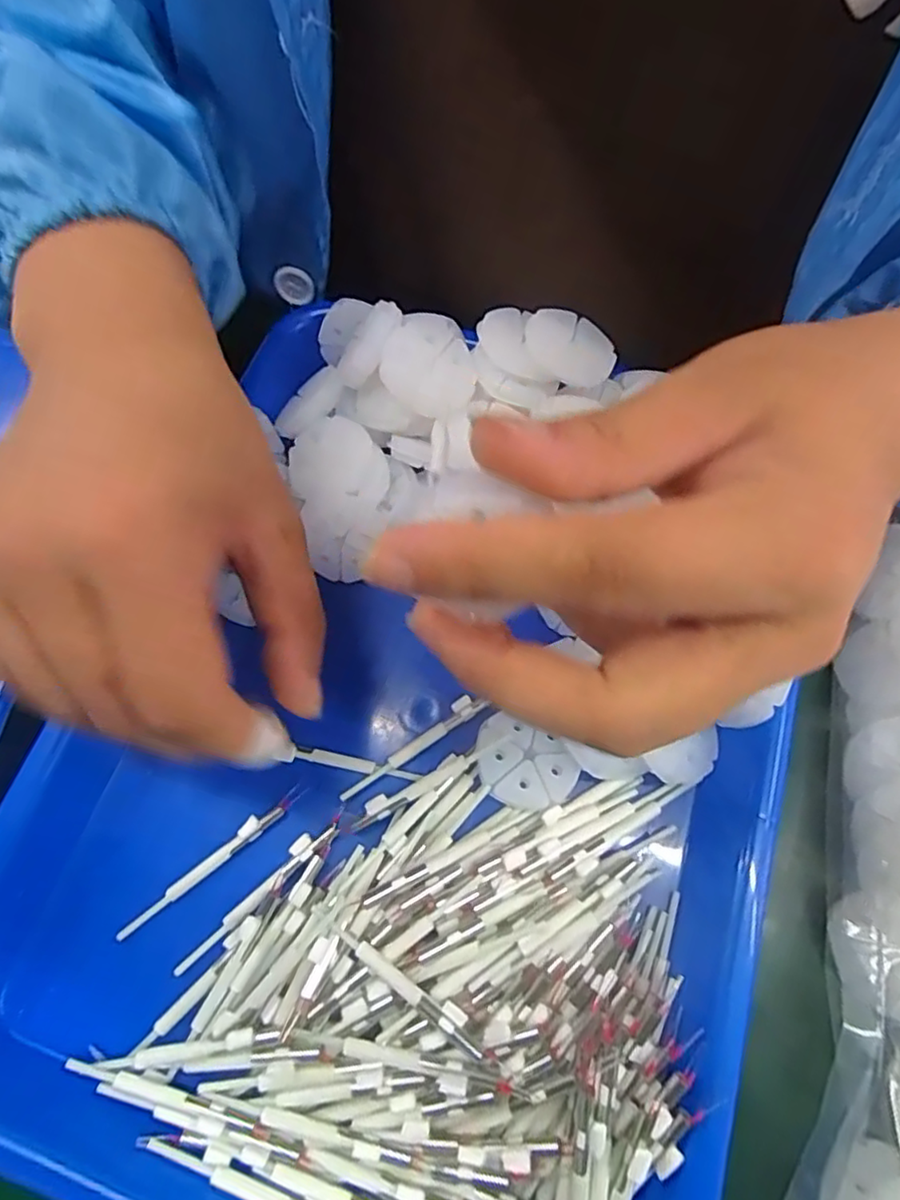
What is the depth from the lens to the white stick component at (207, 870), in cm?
22.4
